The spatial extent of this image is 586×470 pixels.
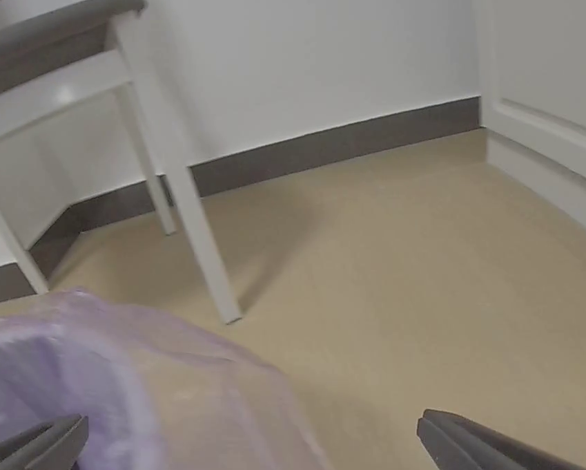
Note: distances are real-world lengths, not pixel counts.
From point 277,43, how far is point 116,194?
0.565 m

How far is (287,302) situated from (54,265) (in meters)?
0.627

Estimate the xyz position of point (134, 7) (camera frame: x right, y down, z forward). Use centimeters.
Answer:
(-15.1, -22.8, 29.6)

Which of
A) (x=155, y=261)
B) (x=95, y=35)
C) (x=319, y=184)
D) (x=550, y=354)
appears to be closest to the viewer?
(x=95, y=35)

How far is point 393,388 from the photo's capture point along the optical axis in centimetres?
36.4

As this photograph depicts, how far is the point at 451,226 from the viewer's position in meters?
0.593

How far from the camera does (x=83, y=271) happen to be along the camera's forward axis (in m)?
0.720

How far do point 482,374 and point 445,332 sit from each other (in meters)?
0.071

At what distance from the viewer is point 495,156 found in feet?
2.371

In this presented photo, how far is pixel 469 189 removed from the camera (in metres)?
0.686

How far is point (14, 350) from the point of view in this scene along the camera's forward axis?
0.569ft

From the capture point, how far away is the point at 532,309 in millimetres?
406

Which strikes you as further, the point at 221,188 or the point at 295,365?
the point at 221,188

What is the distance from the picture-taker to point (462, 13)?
78.4cm

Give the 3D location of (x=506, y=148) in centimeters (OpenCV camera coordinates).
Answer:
(43.9, -17.6, 67.4)

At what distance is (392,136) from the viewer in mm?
922

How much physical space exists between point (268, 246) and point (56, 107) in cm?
43.5

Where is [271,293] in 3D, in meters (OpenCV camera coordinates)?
(-0.032, 0.089, 0.543)

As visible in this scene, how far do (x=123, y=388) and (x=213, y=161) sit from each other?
2.663 feet

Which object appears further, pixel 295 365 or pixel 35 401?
pixel 295 365

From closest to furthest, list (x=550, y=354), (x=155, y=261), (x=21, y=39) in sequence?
(x=21, y=39), (x=550, y=354), (x=155, y=261)

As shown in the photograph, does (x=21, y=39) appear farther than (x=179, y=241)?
No

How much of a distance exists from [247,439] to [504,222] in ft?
1.913
